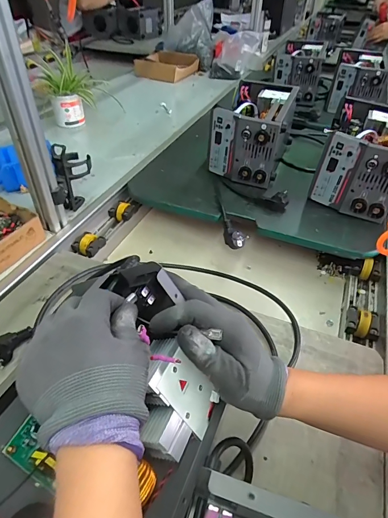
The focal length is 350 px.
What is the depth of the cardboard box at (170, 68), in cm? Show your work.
Endpoints: (133, 62), (198, 70)
True span ≈ 28.9 cm
Apparent span = sqrt((198 - 133)^2 + (70 - 62)^2) = 65 px
Distance from the camera = focal length * true span / apparent span = 350 * 28.9 / 65 = 155.6 cm
